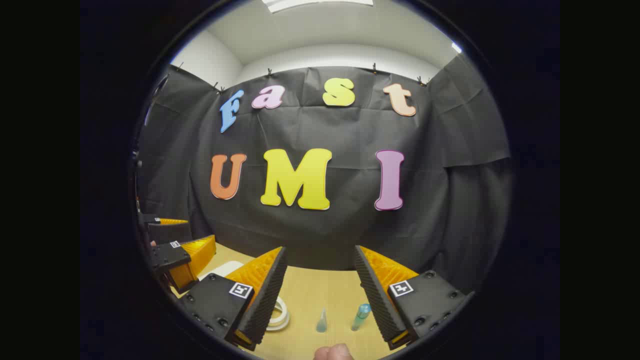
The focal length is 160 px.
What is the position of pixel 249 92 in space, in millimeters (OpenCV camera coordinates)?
(-574, -838, 987)

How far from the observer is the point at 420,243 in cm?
67.1

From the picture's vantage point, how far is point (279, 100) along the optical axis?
2.929ft

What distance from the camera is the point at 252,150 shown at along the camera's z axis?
88.5 centimetres

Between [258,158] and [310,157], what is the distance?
1.072 ft

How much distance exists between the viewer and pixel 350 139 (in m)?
0.767

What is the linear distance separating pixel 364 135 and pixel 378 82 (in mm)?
551

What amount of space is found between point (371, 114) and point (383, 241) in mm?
774

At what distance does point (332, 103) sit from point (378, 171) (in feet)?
1.701

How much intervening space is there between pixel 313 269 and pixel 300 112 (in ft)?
3.245

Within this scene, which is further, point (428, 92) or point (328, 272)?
point (428, 92)

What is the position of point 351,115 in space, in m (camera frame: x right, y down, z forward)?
(0.170, -0.426, 0.797)

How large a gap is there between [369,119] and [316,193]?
547 mm

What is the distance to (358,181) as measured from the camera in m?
0.710

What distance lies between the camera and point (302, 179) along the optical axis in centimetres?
75.8

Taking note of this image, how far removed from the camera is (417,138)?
2.438ft

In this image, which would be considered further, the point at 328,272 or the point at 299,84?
the point at 299,84

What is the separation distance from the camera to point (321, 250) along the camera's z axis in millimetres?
709

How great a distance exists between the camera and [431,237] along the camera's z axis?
68.0cm

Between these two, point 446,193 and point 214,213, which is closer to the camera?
point 446,193

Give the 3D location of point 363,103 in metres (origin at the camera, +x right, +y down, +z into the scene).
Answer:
(0.254, -0.538, 0.810)
